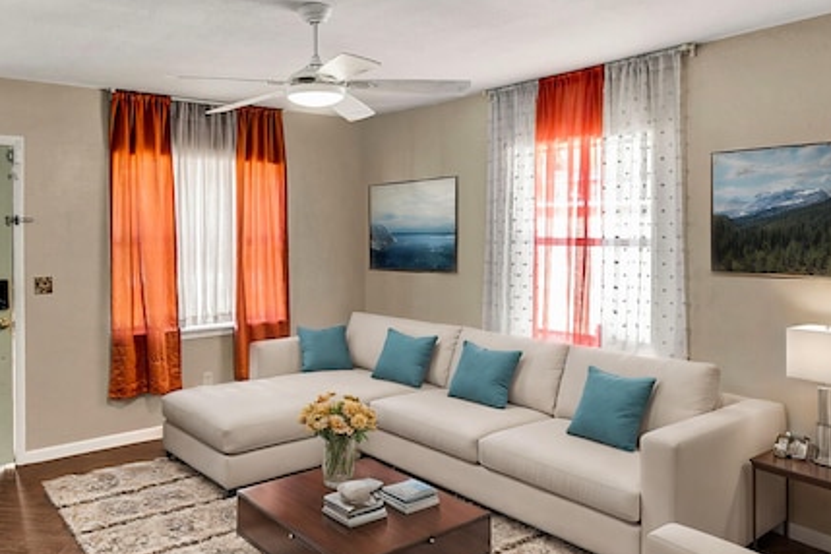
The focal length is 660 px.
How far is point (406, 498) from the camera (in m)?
2.807
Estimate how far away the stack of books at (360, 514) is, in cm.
268.0
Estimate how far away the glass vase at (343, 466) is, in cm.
301.4
